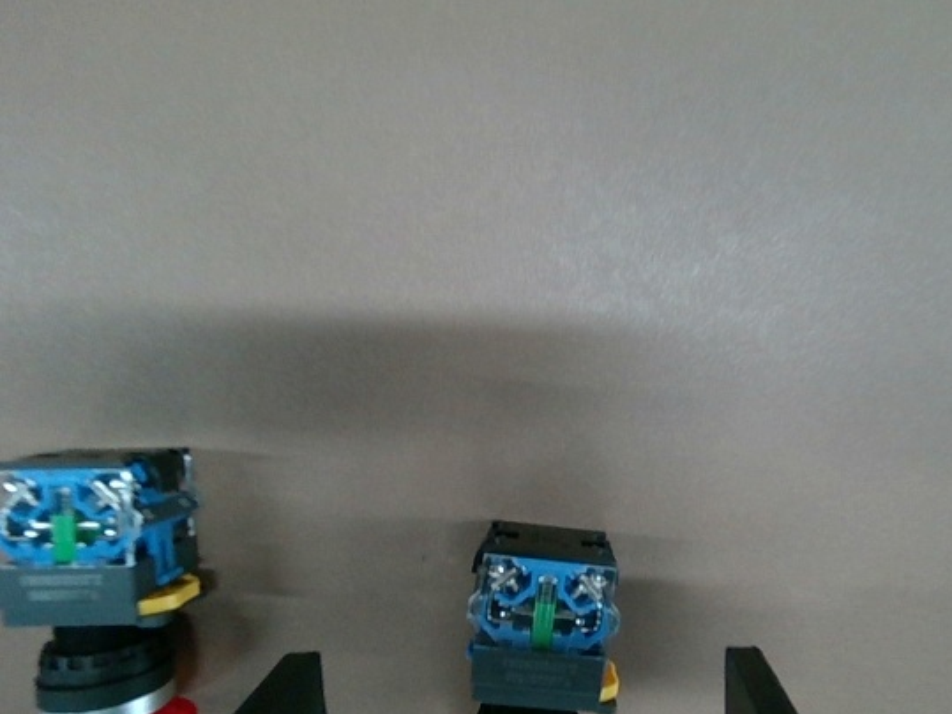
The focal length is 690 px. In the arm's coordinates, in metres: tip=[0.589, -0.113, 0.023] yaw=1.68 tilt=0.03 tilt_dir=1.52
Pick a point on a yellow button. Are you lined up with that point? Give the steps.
Yellow button: pixel (539, 674)
Where the gripper would land: (525, 643)
Gap right in the image ~ 0.003 m
Gap up in the image ~ -0.008 m
Image right, in the arm's axes = (cos(yaw), sin(yaw)) = (cos(1.68), sin(1.68)) = (-0.109, 0.994)
Image up, in the arm's axes = (-sin(yaw), cos(yaw)) = (-0.994, -0.109)
Move = gap right * image right + gap up * image up = 0.003 * (-0.109, 0.994) + (-0.008) * (-0.994, -0.109) = (0.008, 0.004) m
Goal = tip + move = (0.589, -0.113) + (0.008, 0.004) = (0.597, -0.109) m
Length of the move = sqrt(0.008**2 + 0.004**2) = 0.009 m
Lined up (within 0.02 m)? 0.009 < 0.02, so yes
